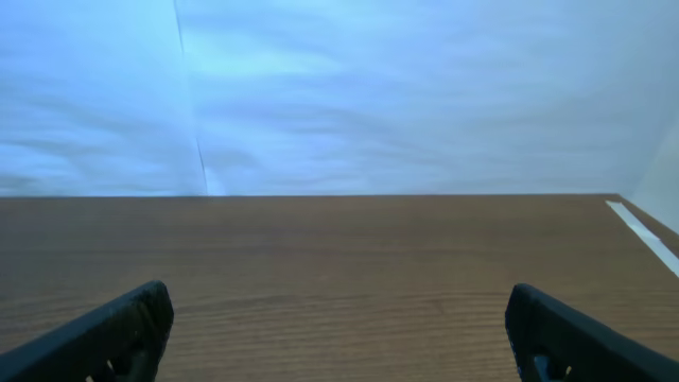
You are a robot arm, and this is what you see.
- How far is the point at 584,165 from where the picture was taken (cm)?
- The depth is 66.4 centimetres.
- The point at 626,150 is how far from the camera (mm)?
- 651 millimetres.
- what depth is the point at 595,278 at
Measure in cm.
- The camera is 47.4 centimetres from the point at 595,278.
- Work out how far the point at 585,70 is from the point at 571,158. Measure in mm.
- Looks like 164 millimetres.
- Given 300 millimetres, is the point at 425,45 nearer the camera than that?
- no
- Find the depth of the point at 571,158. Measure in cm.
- Close to 65.8 centimetres.
